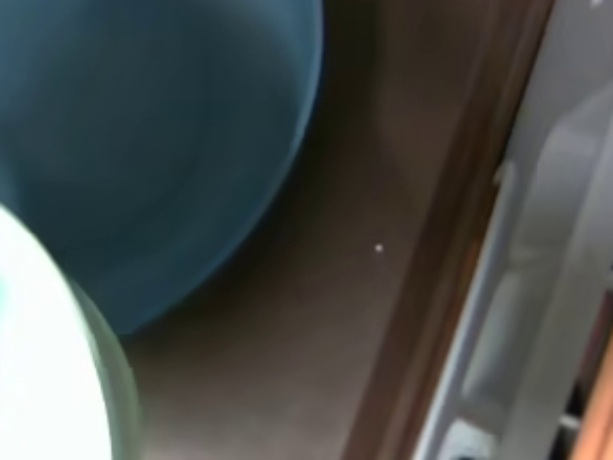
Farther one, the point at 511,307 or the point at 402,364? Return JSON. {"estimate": "point at 402,364"}
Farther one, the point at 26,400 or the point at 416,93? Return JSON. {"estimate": "point at 416,93"}
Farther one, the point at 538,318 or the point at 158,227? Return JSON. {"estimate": "point at 158,227"}
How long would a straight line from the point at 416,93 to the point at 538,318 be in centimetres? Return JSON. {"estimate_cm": 12.6}
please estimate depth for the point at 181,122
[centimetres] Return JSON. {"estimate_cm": 25.7}
